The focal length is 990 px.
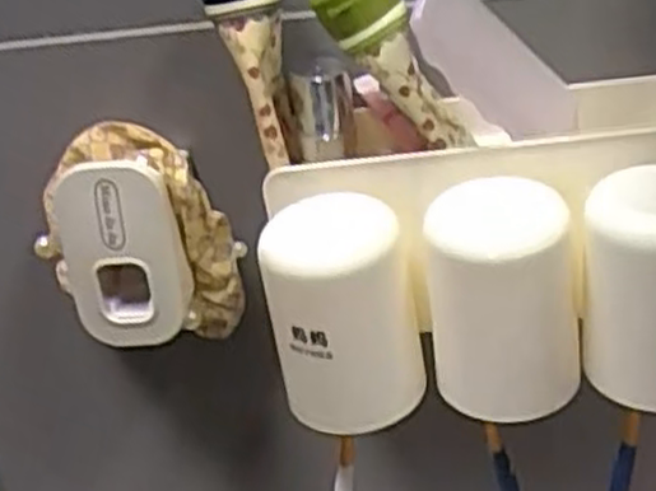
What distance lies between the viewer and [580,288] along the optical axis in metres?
0.401

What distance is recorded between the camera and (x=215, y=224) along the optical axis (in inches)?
20.21

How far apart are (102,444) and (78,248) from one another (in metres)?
0.181

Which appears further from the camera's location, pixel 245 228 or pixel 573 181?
pixel 245 228

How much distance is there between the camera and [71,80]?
520 millimetres

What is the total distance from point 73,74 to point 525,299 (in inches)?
10.66

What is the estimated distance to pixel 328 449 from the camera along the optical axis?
61.8 centimetres

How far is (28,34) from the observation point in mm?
520

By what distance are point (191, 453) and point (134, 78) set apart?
248 millimetres

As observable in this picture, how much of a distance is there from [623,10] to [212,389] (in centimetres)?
32.5

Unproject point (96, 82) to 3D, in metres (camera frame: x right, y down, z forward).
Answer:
(-0.121, -0.086, 0.517)

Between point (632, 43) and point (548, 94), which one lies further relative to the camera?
point (632, 43)

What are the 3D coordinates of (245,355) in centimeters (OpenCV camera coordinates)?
(-4.9, 6.6, 59.4)

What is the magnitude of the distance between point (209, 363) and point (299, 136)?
18.3cm

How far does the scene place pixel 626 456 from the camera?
47.8 cm

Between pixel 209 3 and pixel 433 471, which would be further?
pixel 433 471

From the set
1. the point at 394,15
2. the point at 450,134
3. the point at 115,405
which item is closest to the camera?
the point at 394,15

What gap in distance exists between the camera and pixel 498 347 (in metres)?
0.416

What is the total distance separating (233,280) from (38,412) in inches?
7.44

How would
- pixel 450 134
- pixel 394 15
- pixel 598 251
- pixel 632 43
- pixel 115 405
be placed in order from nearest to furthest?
pixel 598 251, pixel 394 15, pixel 450 134, pixel 632 43, pixel 115 405

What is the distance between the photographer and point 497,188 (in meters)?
0.433

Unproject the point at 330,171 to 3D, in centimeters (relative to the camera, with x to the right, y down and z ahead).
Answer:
(0.1, -3.4, 45.2)

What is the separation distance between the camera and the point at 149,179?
1.571 feet
